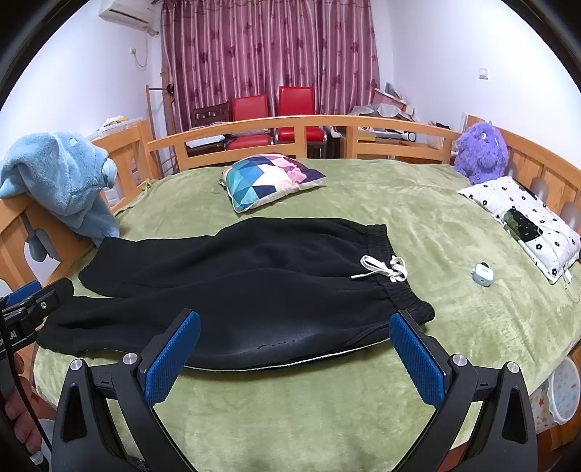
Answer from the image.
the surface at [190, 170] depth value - 108 cm
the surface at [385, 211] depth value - 70 cm
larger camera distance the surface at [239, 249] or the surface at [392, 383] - The surface at [239, 249]
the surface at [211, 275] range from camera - 49 cm
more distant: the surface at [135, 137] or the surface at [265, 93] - The surface at [265, 93]
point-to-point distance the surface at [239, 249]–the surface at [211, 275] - 10 cm
